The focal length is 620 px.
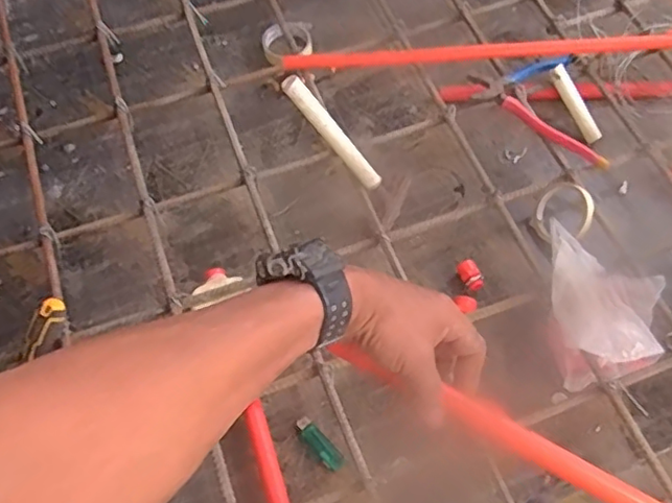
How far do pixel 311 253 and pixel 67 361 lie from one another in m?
0.163

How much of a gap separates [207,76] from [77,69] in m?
0.244

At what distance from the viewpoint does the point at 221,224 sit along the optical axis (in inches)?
37.75

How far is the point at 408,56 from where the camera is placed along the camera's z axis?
97.2 cm

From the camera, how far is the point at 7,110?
1.047m

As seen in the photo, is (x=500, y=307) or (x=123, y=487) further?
(x=500, y=307)

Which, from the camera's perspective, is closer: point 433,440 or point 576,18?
point 433,440

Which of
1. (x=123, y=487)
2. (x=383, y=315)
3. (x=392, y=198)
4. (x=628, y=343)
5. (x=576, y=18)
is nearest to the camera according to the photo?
(x=123, y=487)

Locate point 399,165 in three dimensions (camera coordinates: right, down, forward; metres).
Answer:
(0.102, -0.136, 0.989)

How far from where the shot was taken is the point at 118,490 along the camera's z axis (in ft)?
0.886

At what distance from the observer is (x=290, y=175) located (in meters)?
0.973

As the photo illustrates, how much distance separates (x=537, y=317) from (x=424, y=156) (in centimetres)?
32.7

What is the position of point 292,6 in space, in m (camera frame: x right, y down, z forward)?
(-0.077, -0.443, 1.165)

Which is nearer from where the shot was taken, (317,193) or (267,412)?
(267,412)

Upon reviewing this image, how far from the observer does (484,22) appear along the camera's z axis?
3.775ft

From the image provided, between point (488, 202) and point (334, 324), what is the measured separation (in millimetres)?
549

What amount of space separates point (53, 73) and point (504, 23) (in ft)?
2.623

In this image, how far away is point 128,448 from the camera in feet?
0.903

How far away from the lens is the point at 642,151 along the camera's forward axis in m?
0.933

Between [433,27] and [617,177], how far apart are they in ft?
1.318

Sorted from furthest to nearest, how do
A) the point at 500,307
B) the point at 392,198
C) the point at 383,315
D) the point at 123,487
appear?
the point at 392,198 > the point at 500,307 > the point at 383,315 > the point at 123,487

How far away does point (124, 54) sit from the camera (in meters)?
1.125

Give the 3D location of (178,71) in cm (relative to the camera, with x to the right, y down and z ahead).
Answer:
(-27.2, -31.1, 112.2)
